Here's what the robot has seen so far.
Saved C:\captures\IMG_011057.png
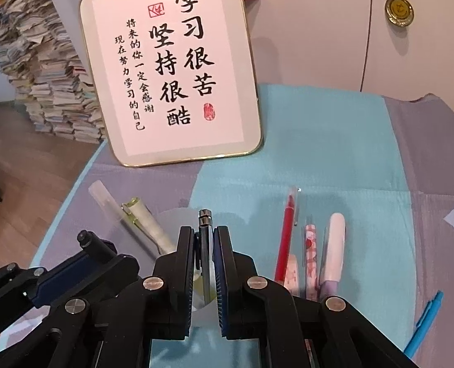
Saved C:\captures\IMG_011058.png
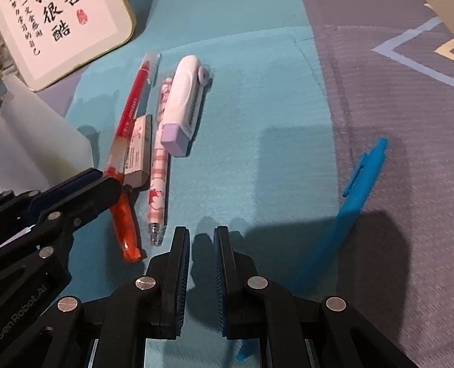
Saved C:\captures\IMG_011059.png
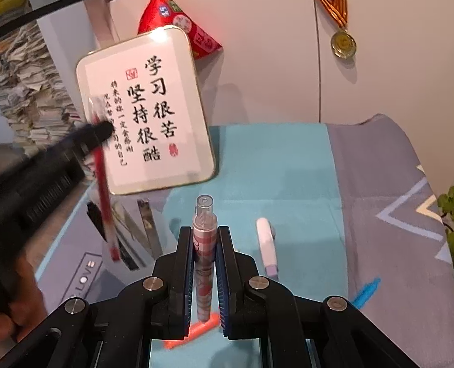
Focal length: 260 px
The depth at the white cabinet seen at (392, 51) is 43.5 cm.
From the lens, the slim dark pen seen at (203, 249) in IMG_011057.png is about 11.4 cm away.
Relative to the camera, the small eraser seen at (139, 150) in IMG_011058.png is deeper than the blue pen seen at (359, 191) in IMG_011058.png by 4.4 cm.
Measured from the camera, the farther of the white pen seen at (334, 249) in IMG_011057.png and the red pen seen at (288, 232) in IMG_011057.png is the red pen.
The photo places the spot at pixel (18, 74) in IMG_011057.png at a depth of 91.7 cm.
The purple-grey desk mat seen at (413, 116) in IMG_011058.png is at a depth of 13.3 cm.
